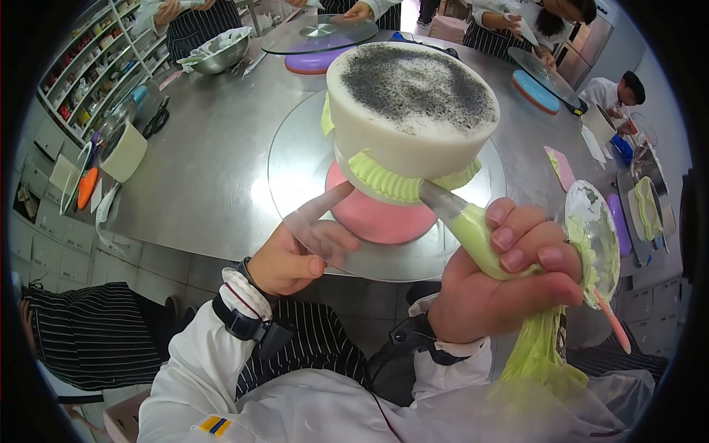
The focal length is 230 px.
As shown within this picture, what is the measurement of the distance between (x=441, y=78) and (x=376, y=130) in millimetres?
90

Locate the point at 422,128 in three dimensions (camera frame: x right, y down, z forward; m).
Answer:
(0.044, -0.063, 0.130)

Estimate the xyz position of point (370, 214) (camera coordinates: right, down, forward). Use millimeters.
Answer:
(22, -16, 276)

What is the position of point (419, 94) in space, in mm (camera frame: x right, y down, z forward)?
(48, -97, 141)

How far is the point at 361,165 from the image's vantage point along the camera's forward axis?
16.9 cm

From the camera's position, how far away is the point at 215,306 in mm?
244

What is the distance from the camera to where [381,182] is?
17.1cm

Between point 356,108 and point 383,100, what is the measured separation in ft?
0.068

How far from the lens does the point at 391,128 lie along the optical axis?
130 mm

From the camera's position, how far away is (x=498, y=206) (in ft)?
0.401

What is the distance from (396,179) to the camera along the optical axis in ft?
0.557

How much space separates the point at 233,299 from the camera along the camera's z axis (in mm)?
235

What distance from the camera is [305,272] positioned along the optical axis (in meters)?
0.204

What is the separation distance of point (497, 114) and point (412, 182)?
94mm

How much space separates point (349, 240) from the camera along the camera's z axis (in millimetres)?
224

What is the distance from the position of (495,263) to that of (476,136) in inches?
3.33
